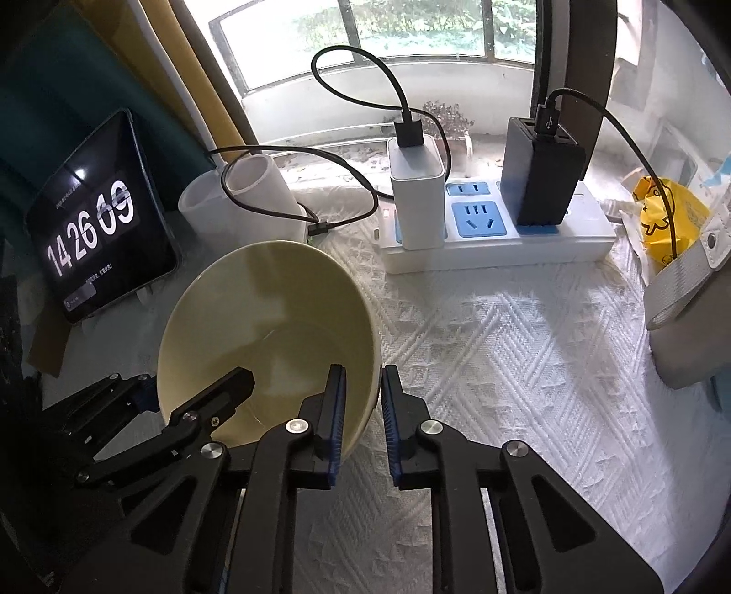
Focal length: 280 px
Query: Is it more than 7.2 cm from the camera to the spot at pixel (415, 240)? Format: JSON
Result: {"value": true}
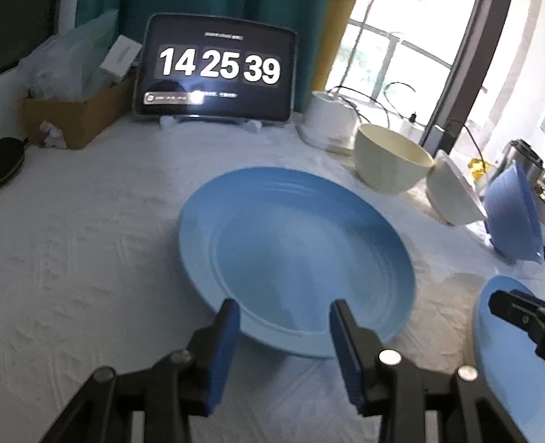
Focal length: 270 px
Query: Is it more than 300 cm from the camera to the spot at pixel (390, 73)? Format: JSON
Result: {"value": false}
